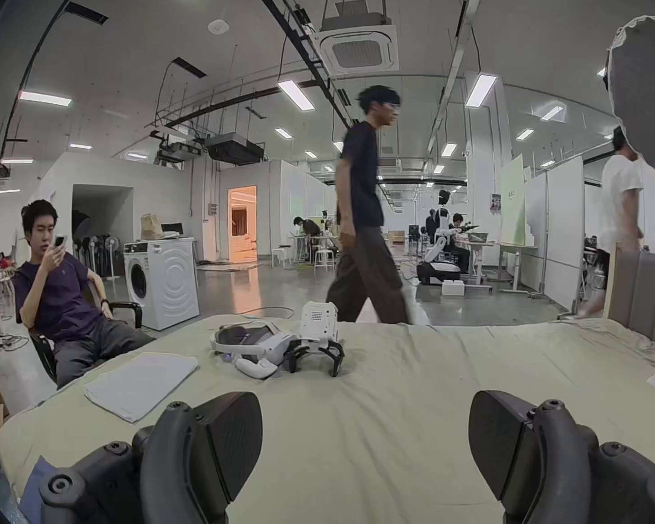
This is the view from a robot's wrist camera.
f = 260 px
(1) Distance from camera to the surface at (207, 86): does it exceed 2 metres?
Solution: Yes.
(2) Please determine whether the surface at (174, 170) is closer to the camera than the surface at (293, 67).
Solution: No.
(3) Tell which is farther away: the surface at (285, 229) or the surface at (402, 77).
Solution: The surface at (285, 229).
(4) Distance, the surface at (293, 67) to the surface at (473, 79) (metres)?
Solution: 4.0 metres.
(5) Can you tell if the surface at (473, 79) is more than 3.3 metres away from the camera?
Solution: Yes.
